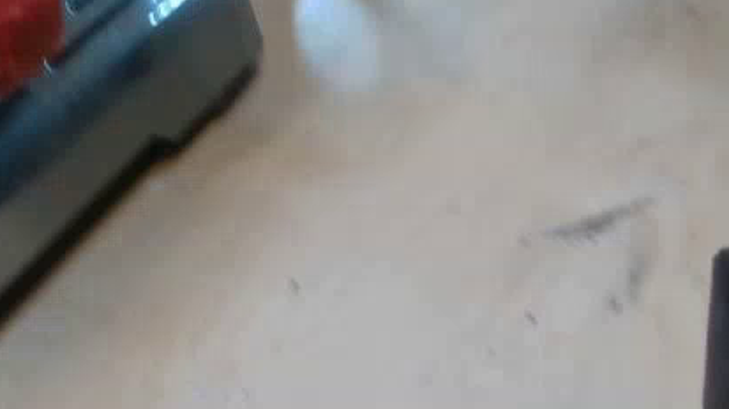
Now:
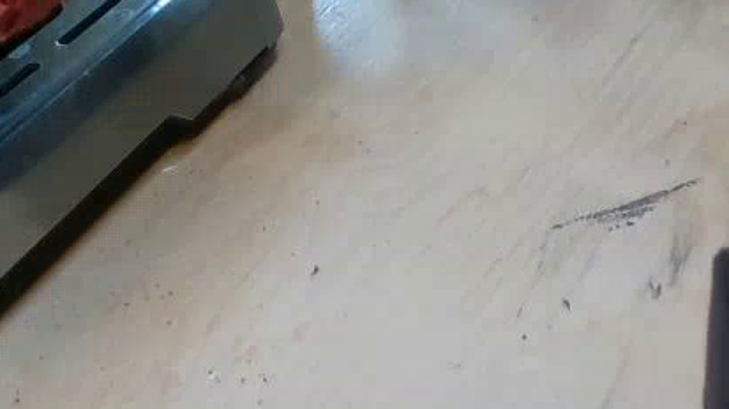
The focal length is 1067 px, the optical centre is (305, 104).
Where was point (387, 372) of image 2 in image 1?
[361, 383]
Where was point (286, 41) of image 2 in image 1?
[266, 57]
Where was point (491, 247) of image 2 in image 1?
[462, 261]
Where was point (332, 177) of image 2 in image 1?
[311, 192]
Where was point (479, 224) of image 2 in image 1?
[450, 239]
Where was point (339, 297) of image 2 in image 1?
[317, 310]
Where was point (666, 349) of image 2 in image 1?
[625, 360]
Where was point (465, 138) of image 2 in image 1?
[438, 154]
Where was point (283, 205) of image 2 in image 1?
[263, 220]
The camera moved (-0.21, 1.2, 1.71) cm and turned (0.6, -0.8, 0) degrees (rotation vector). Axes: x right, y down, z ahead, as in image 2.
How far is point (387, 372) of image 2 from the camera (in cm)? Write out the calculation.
In image 1: (361, 383)
Lens distortion: small
Corrected for the turn = (361, 383) rotated by (-0.6, 0.8, 0) degrees = (376, 395)
Shift in y = 395 - 372 = 23 px
Pixels from centre = 395 - 104 = 291 px
Depth = (focal length · move down - pixels from centre · move ahead) / shift = (1067 · 1.2 - 291 · 1.71) / 23 = (1280.4 - 497.61) / 23 = 782.79 / 23 = 34.0 cm
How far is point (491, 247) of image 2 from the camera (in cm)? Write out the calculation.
In image 1: (462, 261)
Lens distortion: small
Corrected for the turn = (462, 261) rotated by (-0.6, 0.8, 0) degrees = (478, 273)
Shift in y = 273 - 247 = 26 px
Pixels from centre = 273 - 104 = 169 px
Depth = (focal length · move down - pixels from centre · move ahead) / shift = (1067 · 1.2 - 169 · 1.71) / 26 = (1280.4 - 288.99) / 26 = 991.41 / 26 = 38.1 cm
